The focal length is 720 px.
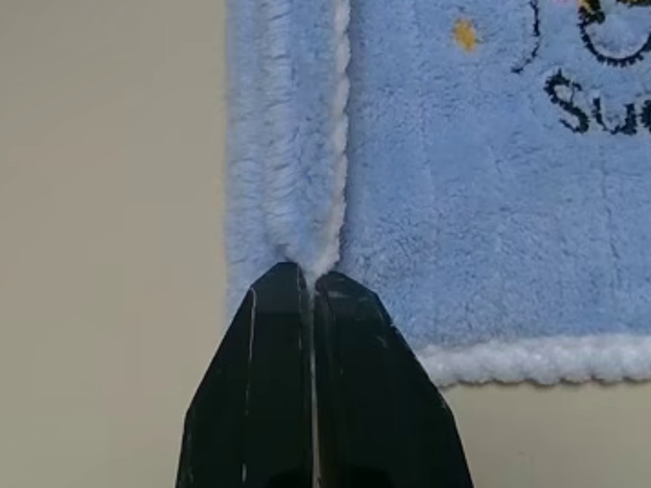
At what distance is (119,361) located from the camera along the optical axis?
13.5cm

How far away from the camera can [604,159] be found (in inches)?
5.75

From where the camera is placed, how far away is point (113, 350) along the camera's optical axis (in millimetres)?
135

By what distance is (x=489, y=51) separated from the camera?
0.150 meters

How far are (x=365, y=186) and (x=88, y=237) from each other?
0.182 ft

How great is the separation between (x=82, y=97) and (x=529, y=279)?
0.314 feet

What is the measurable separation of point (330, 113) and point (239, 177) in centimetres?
2.2

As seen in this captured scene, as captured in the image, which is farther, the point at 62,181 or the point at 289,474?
the point at 62,181

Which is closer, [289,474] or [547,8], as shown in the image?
[289,474]

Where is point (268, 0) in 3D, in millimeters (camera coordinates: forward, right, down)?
(144, -12, -49)

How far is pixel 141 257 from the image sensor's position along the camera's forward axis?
0.140 m

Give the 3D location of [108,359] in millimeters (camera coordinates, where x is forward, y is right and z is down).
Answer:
(135, -42, 22)

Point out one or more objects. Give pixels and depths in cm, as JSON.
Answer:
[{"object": "embroidered motif", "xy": [615, 35], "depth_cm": 15.3}]

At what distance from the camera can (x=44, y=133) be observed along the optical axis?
0.462ft

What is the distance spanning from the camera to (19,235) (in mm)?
136

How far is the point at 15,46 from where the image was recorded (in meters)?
0.143

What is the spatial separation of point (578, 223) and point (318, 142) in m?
0.052
